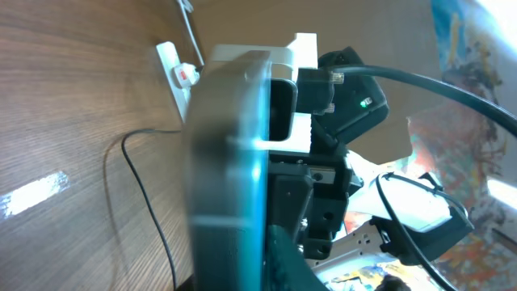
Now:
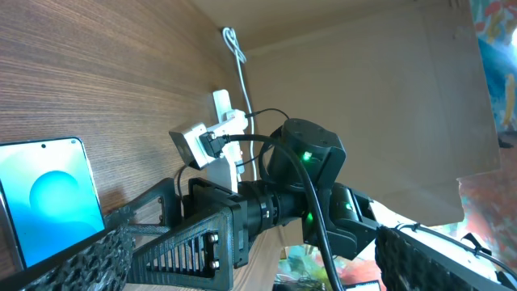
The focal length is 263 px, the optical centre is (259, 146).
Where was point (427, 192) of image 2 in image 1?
[381, 133]
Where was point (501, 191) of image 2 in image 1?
[443, 126]
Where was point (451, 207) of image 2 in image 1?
[402, 144]
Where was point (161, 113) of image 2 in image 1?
[91, 71]
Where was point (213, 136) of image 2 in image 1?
moved
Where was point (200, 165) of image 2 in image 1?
moved
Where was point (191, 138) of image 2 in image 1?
moved
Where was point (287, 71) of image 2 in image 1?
[239, 19]
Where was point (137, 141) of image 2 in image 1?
[65, 103]
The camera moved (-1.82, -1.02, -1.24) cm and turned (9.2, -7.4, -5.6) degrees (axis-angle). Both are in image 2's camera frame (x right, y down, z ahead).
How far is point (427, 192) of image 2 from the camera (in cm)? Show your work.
Match in image 1: (381, 133)
Lens distortion: small
Corrected for the turn = (381, 133) rotated by (-9.2, 7.4, 5.6) degrees = (425, 191)
Disparity in x = 425 − 427 = -2 px, too small to triangulate
Depth ≈ 89.8 cm
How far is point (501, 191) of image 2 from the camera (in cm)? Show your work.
Match in image 1: (443, 126)
Lens distortion: small
Corrected for the turn = (443, 126) rotated by (-9.2, 7.4, 5.6) degrees = (500, 190)
Disparity in x = 500 − 501 = -1 px, too small to triangulate
Depth ≈ 204.5 cm
